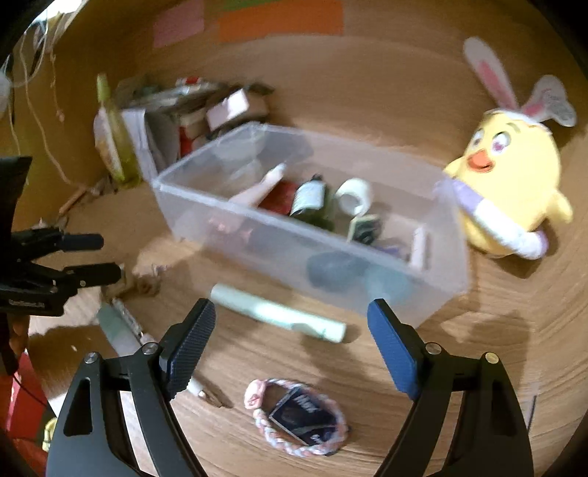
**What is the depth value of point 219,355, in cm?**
It's 14.9 cm away.

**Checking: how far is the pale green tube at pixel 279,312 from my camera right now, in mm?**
The camera is 159 mm from the pale green tube at pixel 279,312.

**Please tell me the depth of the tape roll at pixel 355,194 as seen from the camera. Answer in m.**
Estimated at 0.226 m.

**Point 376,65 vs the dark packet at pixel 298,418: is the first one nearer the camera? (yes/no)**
no

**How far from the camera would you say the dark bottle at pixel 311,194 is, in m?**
Estimated at 0.209 m.

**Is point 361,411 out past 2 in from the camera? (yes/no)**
yes

